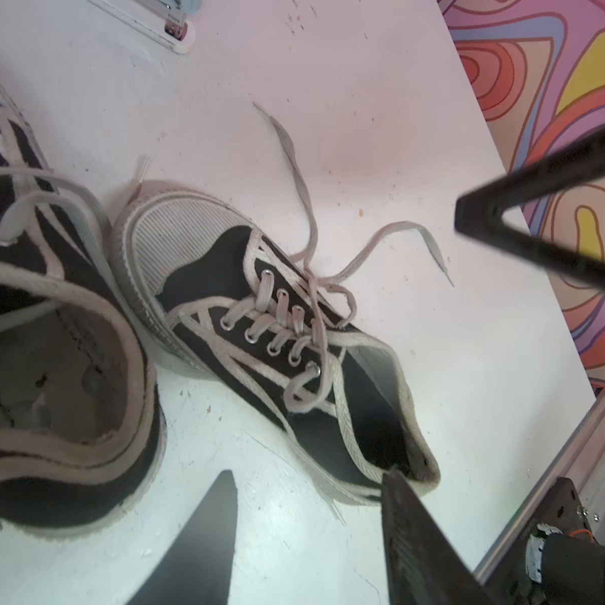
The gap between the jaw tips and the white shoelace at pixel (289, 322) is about 0.118 m.
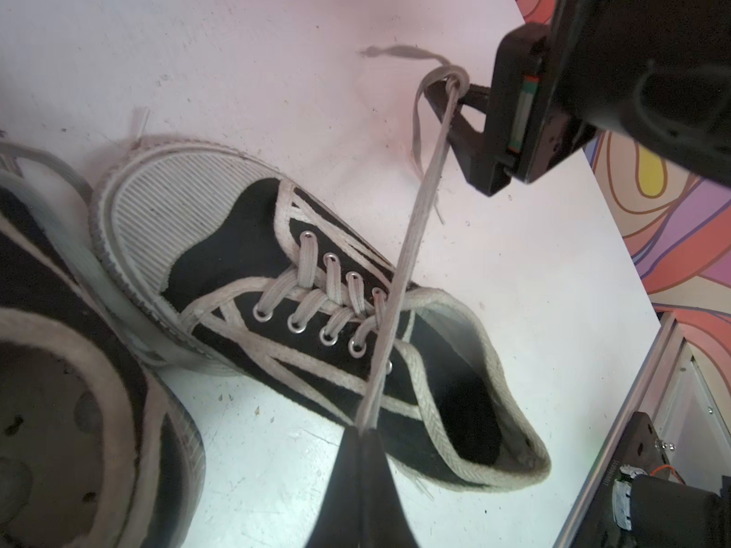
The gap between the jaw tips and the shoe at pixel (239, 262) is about 0.095 m.
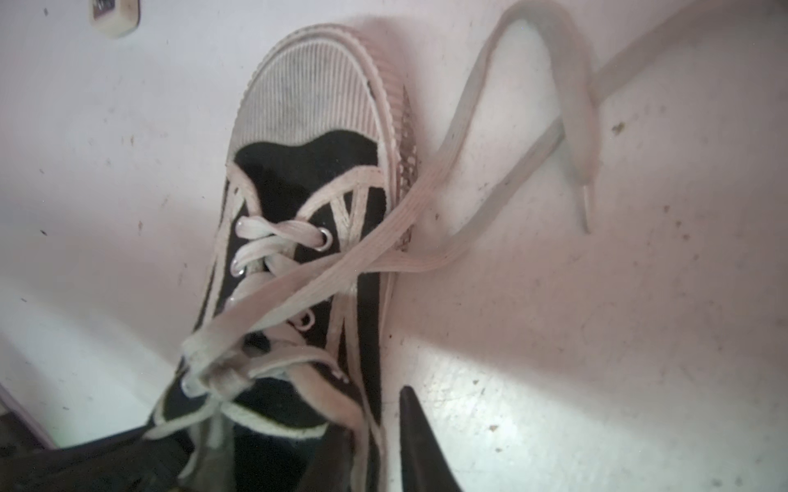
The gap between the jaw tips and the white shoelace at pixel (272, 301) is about 0.051 m.
